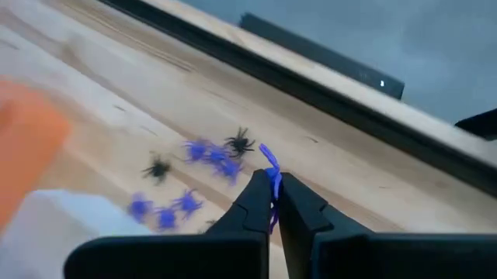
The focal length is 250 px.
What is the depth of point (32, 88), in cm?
33.1
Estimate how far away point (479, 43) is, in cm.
98.6
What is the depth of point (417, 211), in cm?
23.2
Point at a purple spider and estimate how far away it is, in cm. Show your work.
Position in the image: (140, 206)
Edge pixels: (132, 216), (144, 199)
Size in the image = sqrt((144 - 132)^2 + (216 - 199)^2) = 21 px
Physical size ≈ 2.3 cm
Distance = focal length * physical size / size in the image = 250 * 2.3 / 21 = 27.4 cm
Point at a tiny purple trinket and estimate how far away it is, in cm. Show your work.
Position in the image: (166, 222)
Edge pixels: (164, 207), (168, 229)
Size in the image = sqrt((168 - 164)^2 + (229 - 207)^2) = 22 px
Physical size ≈ 2.4 cm
Distance = focal length * physical size / size in the image = 250 * 2.4 / 22 = 27.3 cm
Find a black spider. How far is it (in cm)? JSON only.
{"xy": [238, 143], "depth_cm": 27.2}
